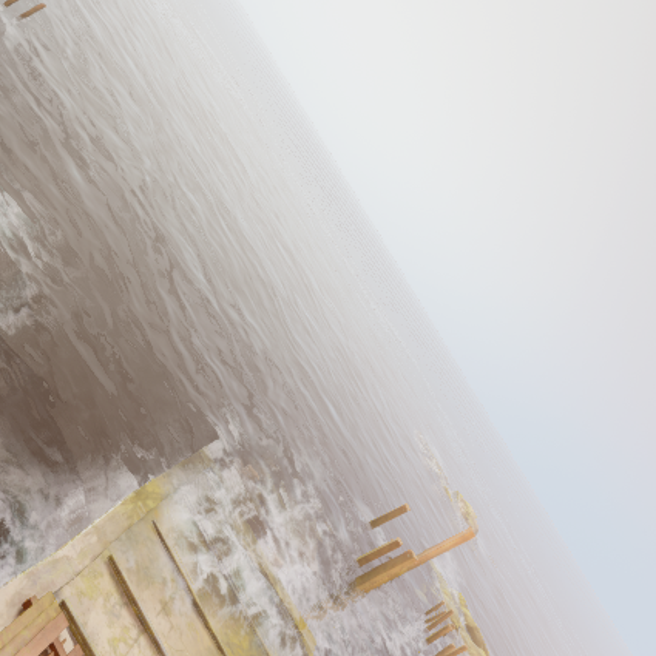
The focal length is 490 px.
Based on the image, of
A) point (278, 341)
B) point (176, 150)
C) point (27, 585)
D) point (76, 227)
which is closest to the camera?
point (27, 585)

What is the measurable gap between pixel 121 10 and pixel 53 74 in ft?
80.3

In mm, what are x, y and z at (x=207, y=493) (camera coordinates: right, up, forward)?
(-3478, -4815, 15408)

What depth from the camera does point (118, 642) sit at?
10.1m

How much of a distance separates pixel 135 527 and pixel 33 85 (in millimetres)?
18741

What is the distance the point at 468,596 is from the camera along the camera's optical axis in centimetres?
4074

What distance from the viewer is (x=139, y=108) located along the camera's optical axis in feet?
105

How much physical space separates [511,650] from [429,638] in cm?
2735

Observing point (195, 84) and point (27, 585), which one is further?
point (195, 84)

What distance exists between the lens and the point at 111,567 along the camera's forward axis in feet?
35.6

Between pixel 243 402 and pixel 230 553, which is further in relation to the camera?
pixel 243 402

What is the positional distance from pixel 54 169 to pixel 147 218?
5326 millimetres

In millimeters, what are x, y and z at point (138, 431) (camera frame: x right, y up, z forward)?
(-5524, -2982, 15465)

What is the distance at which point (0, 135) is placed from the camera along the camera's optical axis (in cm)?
1717

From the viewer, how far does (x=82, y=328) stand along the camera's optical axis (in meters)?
15.6

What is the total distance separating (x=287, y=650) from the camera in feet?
48.7

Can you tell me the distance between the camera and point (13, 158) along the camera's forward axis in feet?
56.1

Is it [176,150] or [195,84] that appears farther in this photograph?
[195,84]

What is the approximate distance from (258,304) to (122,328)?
15.0 meters

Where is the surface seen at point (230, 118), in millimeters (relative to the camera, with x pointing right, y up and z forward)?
(-12434, 27443, 63889)

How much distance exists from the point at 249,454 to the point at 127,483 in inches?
271

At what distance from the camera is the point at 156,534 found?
12532mm

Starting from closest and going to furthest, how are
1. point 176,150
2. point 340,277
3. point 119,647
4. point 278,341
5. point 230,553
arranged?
point 119,647, point 230,553, point 278,341, point 176,150, point 340,277
